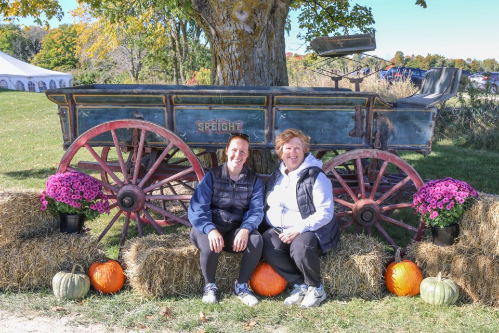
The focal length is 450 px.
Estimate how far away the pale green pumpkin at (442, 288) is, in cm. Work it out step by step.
Edges: (419, 289), (459, 289)
Physical size ≈ 28.4 cm
Size in the image = 459 - 419 = 40 px
Distance from the camera = focal length × physical size / size in the image = 450 × 28.4 / 40 = 319.5 cm
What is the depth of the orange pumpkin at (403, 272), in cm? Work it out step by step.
Edges: (398, 248), (398, 296)
Physical size ≈ 35.5 cm
Size in the image = 296 - 248 = 48 px
Distance from the camera = focal length × physical size / size in the image = 450 × 35.5 / 48 = 332.8 cm
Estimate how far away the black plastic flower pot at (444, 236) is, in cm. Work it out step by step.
Edges: (431, 233), (459, 233)
Physical size ≈ 21.7 cm
Size in the image = 459 - 431 = 28 px
Distance from the camera = focal length × physical size / size in the image = 450 × 21.7 / 28 = 348.8 cm
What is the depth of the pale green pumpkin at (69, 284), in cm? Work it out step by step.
Edges: (51, 281), (90, 281)
Physical size ≈ 27.8 cm
Size in the image = 90 - 51 = 39 px
Distance from the camera = focal length × physical size / size in the image = 450 × 27.8 / 39 = 320.8 cm
